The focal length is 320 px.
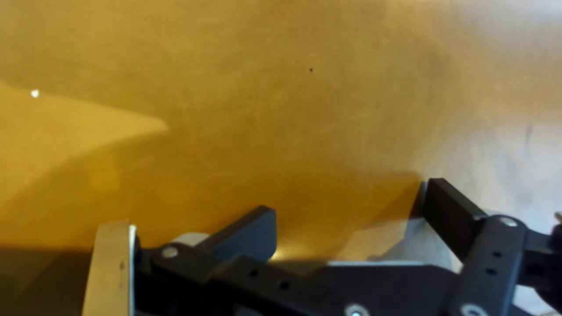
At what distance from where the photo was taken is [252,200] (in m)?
0.130

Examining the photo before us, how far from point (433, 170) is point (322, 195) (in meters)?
0.063

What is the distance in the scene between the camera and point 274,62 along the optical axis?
13.3cm

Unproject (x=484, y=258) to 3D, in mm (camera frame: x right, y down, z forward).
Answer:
(56, 28, 88)

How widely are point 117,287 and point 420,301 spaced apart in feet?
0.247

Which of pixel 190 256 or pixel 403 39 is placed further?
pixel 403 39

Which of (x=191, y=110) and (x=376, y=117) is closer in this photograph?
(x=191, y=110)

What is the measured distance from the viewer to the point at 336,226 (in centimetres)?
14.4

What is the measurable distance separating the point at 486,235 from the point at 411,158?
0.061 metres

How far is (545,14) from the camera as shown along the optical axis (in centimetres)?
18.1

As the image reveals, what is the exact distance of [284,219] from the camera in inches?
5.33

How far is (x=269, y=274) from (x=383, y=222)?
88 millimetres

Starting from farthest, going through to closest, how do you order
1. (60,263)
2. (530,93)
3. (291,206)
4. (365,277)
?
(530,93), (291,206), (60,263), (365,277)

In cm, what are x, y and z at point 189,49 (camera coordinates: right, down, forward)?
(-3.4, -4.0, 12.0)

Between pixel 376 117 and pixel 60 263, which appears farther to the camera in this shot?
pixel 376 117

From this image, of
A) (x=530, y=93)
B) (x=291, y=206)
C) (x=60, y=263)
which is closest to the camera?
(x=60, y=263)

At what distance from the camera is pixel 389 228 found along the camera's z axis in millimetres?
153

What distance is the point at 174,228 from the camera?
0.120 metres

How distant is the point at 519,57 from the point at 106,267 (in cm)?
21.7

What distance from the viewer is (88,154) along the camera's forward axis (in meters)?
0.110

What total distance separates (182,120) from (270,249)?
0.196 feet

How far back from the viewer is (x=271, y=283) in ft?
0.256

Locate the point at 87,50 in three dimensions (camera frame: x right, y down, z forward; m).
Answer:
(-0.065, -0.036, 0.108)
